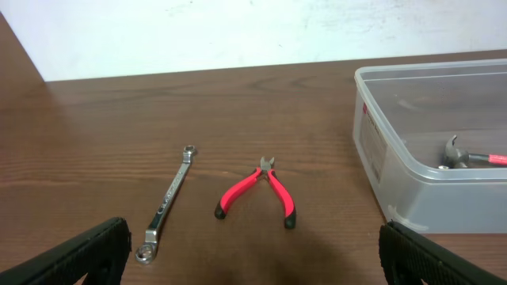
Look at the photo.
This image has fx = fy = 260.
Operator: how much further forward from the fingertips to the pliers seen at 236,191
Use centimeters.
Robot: Around 17.1 cm forward.
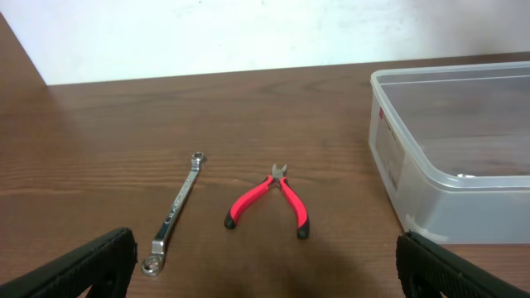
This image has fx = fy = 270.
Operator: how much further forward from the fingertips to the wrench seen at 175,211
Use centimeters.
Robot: Around 16.8 cm forward.
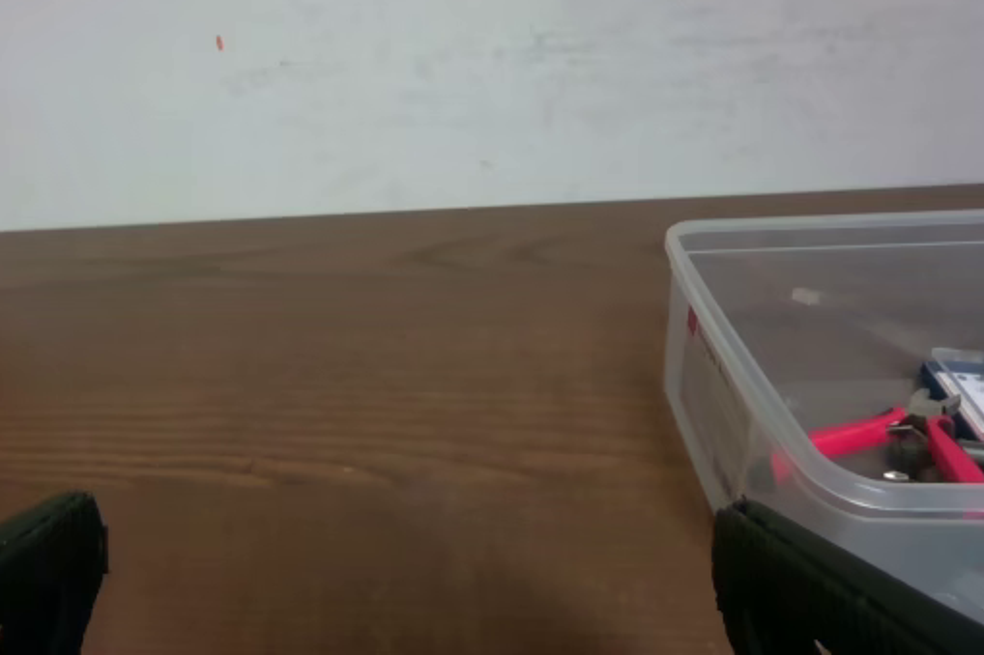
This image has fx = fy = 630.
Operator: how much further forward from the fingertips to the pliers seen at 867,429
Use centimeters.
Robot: Around 17.4 cm forward.
